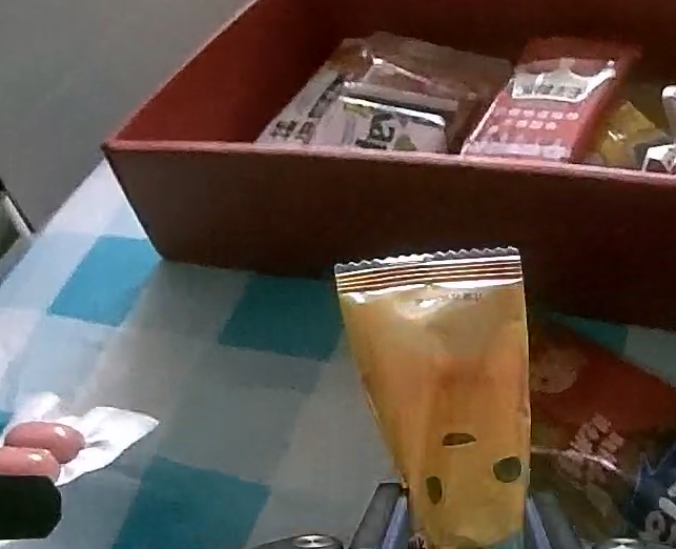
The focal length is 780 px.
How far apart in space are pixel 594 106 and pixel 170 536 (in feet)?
0.817

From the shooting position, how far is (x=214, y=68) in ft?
1.289

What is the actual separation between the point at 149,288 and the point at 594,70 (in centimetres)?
23.2

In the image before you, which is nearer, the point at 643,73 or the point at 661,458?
the point at 661,458

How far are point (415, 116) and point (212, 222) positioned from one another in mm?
101

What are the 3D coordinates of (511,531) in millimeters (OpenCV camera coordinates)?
(30, 46, 133)

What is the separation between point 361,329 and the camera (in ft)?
0.505

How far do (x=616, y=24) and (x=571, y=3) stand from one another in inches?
1.02

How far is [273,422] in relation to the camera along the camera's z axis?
29.5cm

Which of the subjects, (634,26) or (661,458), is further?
(634,26)

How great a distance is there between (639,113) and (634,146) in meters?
0.022

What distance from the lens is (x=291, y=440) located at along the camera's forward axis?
11.29 inches

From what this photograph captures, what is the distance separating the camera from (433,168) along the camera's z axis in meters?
0.265

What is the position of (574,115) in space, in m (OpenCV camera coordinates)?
(0.101, -0.070, 0.326)

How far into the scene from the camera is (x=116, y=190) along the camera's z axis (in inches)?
17.52

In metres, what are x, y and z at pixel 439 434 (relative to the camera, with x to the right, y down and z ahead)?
(0.018, 0.029, 0.141)

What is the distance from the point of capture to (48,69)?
56.8cm

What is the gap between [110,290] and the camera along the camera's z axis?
0.379m

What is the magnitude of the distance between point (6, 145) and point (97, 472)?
13.22 inches

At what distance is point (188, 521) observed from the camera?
0.275 metres

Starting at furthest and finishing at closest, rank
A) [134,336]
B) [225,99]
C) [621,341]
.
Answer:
[225,99] > [134,336] > [621,341]

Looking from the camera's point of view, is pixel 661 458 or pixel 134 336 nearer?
pixel 661 458

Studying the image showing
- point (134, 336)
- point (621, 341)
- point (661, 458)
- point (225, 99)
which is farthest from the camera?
point (225, 99)
